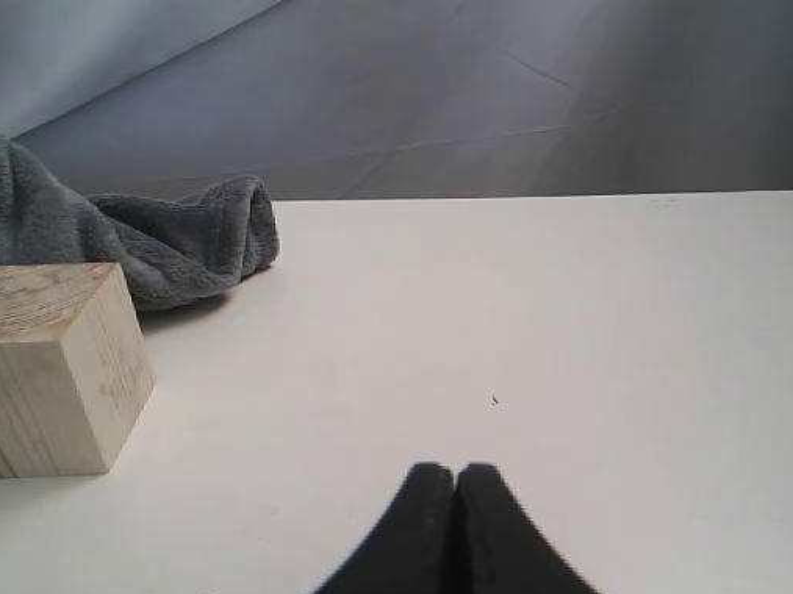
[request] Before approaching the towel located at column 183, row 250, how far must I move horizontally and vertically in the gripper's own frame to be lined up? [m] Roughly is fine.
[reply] Left 0.15 m; down 0.03 m.
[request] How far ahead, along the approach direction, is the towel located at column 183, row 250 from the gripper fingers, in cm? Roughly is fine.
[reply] About 34 cm.
